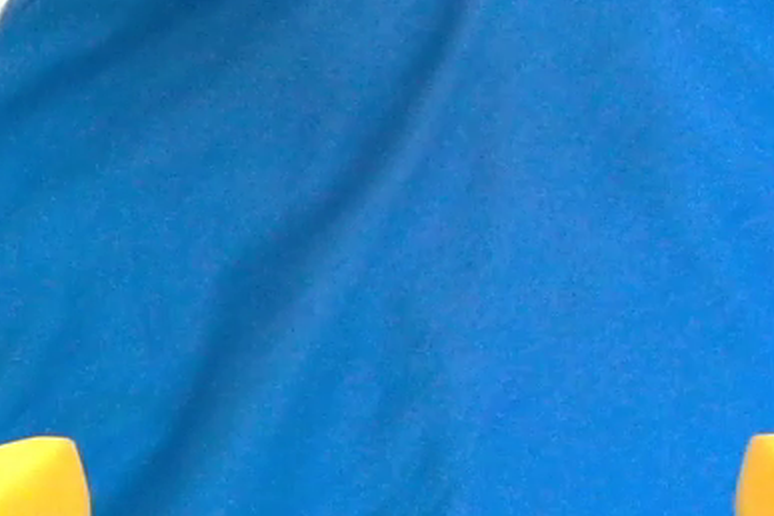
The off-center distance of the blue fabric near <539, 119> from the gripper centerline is 4 cm to the right.
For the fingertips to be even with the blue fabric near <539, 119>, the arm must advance 18 cm.
